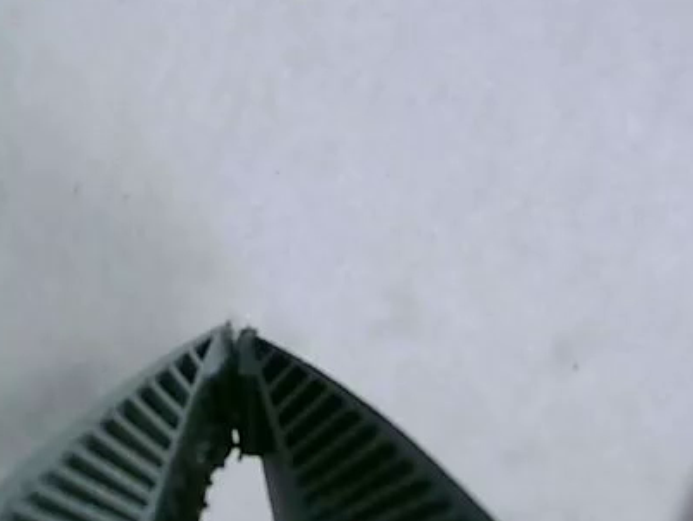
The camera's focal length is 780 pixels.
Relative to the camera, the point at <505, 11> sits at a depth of 16.8 cm.
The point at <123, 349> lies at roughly 14.4 cm from the camera.
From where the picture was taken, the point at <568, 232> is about 16.4 cm away.
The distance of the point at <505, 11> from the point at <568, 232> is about 4.9 cm.
